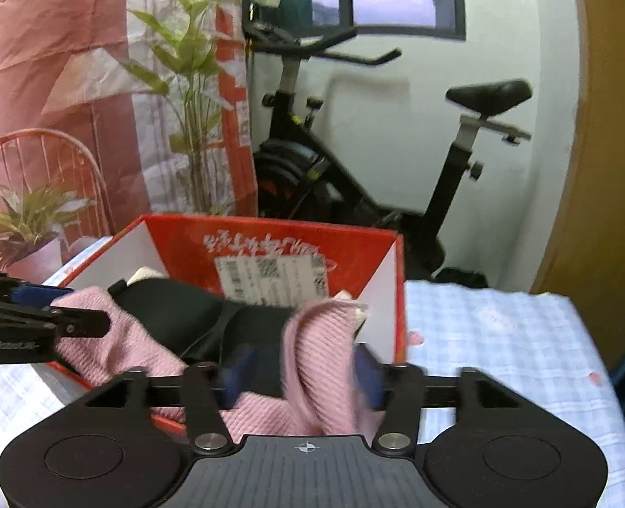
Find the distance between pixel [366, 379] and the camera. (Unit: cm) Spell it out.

ten centimetres

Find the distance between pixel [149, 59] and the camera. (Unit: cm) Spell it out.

fifty-six centimetres

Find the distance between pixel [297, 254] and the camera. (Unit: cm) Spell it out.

thirty-two centimetres

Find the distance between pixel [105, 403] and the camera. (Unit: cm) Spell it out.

six centimetres

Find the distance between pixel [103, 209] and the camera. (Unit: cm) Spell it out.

fifty-nine centimetres

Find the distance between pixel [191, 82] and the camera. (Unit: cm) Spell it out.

sixty-nine centimetres

